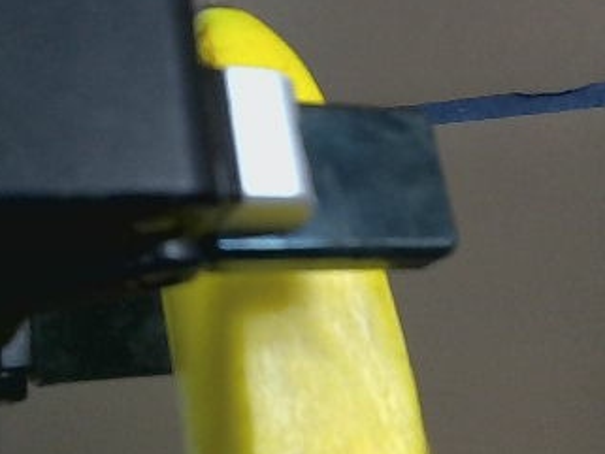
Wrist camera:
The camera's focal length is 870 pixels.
Find the distance between the point at (242, 402) and the camera.
Answer:
12.0 centimetres.
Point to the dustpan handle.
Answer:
No dustpan handle in view.
how far away is the banana seen at (315, 453) from the point at (106, 277)
Answer:
4.4 centimetres.
How much distance separates the camera from the point at (91, 63)?
Answer:
7.4 centimetres.
